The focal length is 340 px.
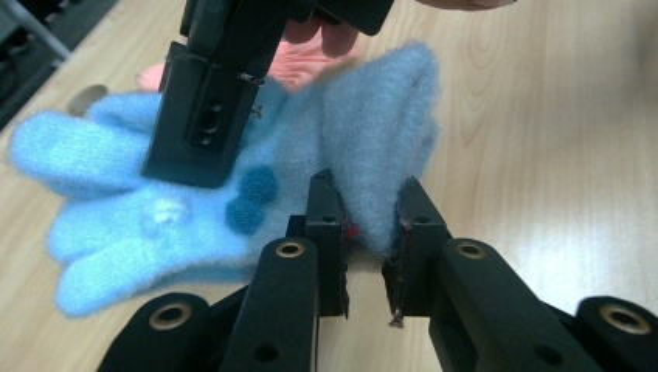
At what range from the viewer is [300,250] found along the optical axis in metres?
0.070

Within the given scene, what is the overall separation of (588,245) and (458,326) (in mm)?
174

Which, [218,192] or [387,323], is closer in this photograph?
[218,192]

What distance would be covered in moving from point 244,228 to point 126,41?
417 mm

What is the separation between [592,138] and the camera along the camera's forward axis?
0.729ft

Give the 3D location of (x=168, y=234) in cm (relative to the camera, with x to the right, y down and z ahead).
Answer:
(-5.0, 1.5, 10.4)

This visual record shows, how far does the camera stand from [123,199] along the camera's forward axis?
106mm

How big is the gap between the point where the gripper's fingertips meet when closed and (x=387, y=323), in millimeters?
111

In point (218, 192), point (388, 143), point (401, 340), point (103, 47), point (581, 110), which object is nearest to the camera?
point (388, 143)

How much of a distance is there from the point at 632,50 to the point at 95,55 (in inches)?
21.19

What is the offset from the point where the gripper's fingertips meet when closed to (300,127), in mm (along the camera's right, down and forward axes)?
(-18, -25, -11)

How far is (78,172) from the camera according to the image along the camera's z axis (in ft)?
0.324

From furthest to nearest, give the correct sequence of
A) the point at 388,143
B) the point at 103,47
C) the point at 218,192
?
the point at 103,47, the point at 218,192, the point at 388,143

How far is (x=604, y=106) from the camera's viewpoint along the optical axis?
0.760ft

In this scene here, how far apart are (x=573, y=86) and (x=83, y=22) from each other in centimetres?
231.7

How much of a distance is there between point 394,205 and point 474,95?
0.211m

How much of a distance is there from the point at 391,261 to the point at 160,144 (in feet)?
0.238

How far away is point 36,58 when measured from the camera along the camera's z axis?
165.9 centimetres

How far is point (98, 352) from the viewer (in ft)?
0.732

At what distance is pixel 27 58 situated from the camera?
1712mm

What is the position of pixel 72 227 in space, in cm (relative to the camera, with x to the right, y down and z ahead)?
(-8.1, 1.3, 10.5)

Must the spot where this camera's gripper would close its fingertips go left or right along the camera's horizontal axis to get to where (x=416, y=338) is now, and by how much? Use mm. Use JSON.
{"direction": "right", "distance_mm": 39}

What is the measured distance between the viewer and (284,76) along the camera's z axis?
0.256 m

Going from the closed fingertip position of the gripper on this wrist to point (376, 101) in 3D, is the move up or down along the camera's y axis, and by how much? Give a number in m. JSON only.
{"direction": "up", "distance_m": 0.030}

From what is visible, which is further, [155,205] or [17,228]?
[17,228]

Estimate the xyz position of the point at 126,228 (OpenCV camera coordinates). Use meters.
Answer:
(-0.064, 0.013, 0.105)

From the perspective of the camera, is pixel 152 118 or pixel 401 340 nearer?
pixel 152 118
